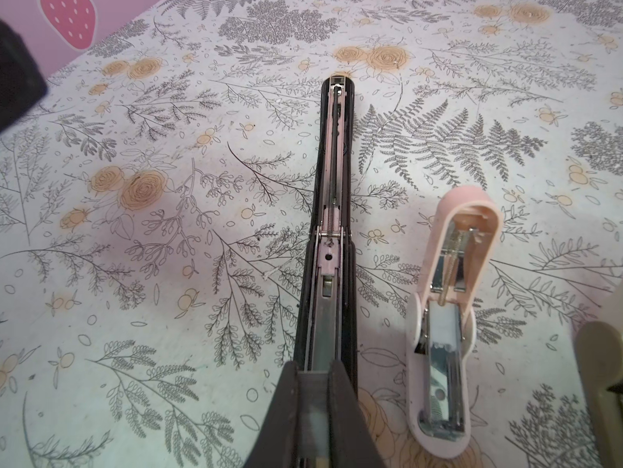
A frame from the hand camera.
nearer item, point 45,16 vs the black stapler: black stapler
farther one between point 525,59 and point 297,406: point 525,59
depth at point 311,19 (inches): 12.8
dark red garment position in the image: no dark red garment visible
pink stapler pixel: 454,259
